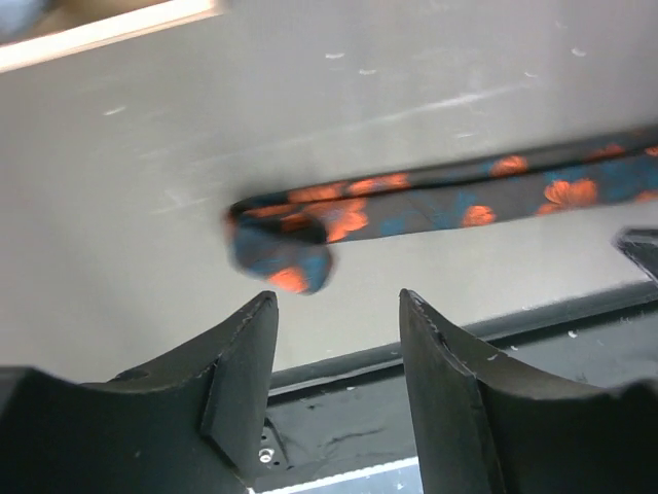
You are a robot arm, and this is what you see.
In the gripper's forward direction, the gap from the tips to the pale wooden compartment tray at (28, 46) measures 9.0 cm.
The left/right gap between the gripper fingers and the pale wooden compartment tray measures 13.1 cm to the left.
